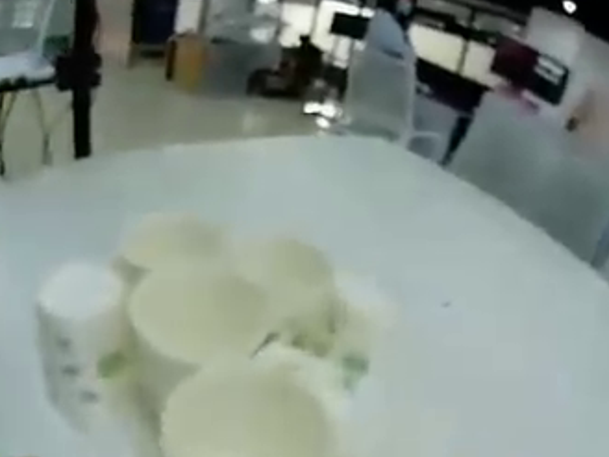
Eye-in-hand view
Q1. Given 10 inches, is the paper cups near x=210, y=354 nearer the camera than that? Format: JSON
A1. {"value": true}

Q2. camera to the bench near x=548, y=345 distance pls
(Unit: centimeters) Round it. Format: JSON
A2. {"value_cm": 41}

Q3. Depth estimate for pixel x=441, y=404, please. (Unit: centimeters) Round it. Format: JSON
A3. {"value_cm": 29}

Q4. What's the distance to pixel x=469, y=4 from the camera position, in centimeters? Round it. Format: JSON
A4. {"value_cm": 452}

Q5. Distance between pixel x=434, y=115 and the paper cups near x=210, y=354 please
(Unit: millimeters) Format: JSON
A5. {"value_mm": 4363}

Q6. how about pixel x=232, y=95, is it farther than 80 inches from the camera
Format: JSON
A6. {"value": true}

